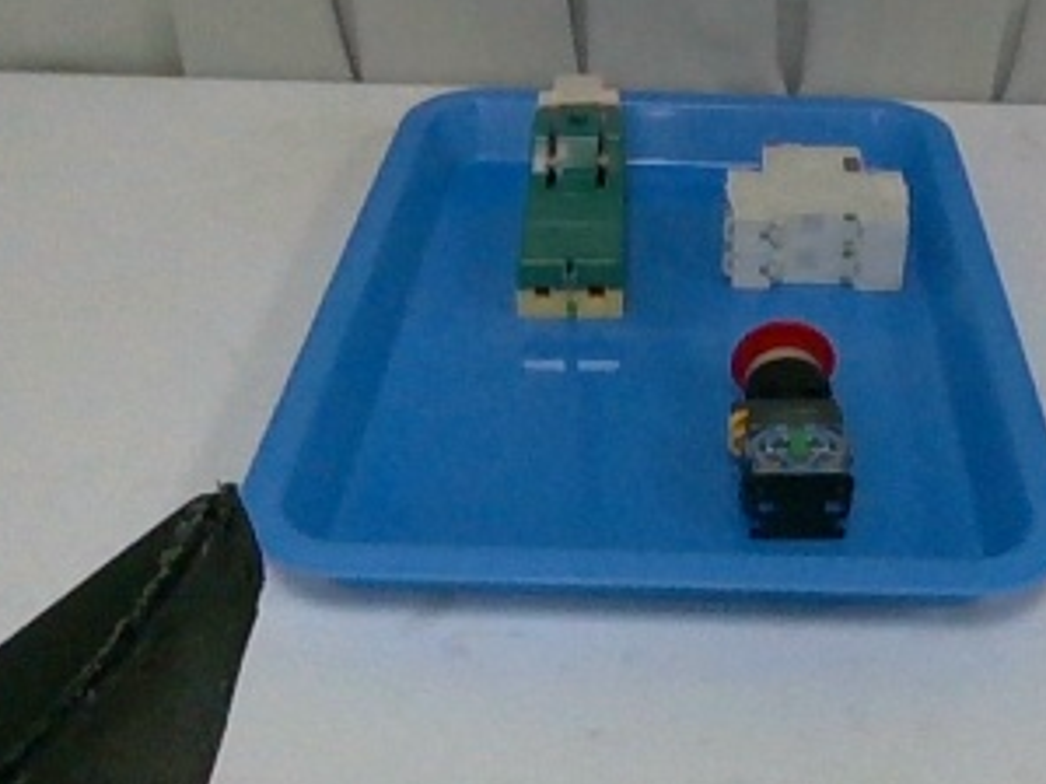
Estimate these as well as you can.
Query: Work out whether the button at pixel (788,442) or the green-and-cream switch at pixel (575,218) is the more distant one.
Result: It would be the green-and-cream switch.
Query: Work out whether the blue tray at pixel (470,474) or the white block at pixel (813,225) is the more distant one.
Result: It would be the white block.
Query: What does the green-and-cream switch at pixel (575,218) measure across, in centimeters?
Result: Around 4.1 cm across.
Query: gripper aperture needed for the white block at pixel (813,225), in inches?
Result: 3.0 in, roughly.
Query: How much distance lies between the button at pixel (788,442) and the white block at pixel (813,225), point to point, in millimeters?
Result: About 141 mm.
